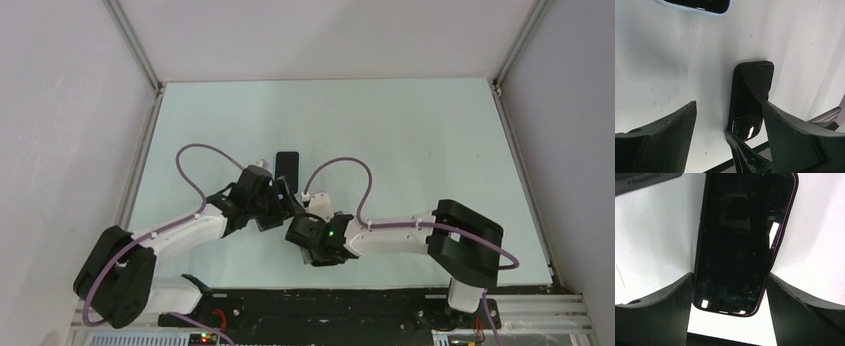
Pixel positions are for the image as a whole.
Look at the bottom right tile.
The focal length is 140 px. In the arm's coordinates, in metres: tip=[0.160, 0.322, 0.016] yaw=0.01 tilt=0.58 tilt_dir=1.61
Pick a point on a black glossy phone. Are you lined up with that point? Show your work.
Black glossy phone: pixel (739, 245)
Spot straight below the gripper: (730, 276)
Error right in the picture ≈ 0.008 m
Error up in the picture ≈ 0.034 m
Picture right, in the arm's axes = (cos(yaw), sin(yaw)) = (cos(0.01), sin(0.01)) = (1.000, 0.010)
Picture up, in the arm's axes = (-sin(yaw), cos(yaw)) = (-0.010, 1.000)
Move = error right × picture right + error up × picture up = 0.008 × (1.000, 0.010) + 0.034 × (-0.010, 1.000) = (0.008, 0.034) m
New position = tip + move = (0.160, 0.322) + (0.008, 0.034) = (0.168, 0.356) m
Distance to move = √(0.008² + 0.034²) = 0.035 m
Lined up (within 0.02 m)? 0.035 ≥ 0.02, so no
